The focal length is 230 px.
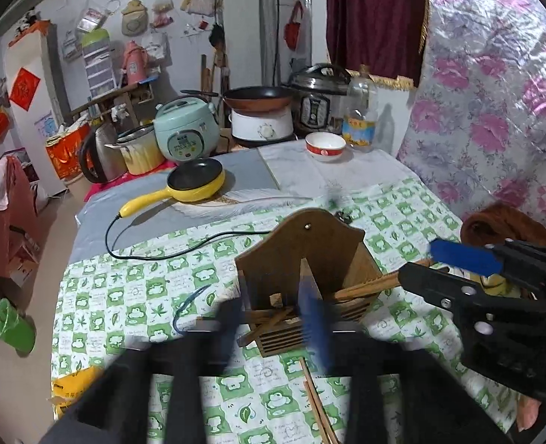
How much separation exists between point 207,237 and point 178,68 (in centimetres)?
201.4

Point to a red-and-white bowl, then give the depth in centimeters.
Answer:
(325,146), 61.6 centimeters

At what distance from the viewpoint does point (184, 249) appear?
42.1 cm

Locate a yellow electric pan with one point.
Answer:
(193, 185)

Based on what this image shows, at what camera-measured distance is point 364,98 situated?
0.596m

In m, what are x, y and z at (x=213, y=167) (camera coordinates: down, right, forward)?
(-0.140, -0.153, 0.566)

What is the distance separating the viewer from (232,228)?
1.505 feet

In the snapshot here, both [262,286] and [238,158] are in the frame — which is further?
[238,158]

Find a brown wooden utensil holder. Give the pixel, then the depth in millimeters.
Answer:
[305,273], 226 millimeters

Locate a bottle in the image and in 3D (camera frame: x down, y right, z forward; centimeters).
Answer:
(361, 116), at (-32.7, 27.3, 62.1)

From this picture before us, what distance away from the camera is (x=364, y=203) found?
0.498 meters

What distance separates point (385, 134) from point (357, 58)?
13.27 inches

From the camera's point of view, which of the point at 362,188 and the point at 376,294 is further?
the point at 362,188

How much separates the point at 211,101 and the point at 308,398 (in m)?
0.855

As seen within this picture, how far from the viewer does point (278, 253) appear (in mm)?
225

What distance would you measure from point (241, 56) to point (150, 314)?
6.817 ft

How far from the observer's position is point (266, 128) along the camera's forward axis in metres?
0.704

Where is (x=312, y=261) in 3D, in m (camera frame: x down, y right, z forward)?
(0.043, 0.043, 0.247)

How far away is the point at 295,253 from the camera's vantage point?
0.758ft

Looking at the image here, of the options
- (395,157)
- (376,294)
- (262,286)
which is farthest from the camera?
(395,157)

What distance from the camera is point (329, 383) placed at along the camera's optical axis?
0.245 metres
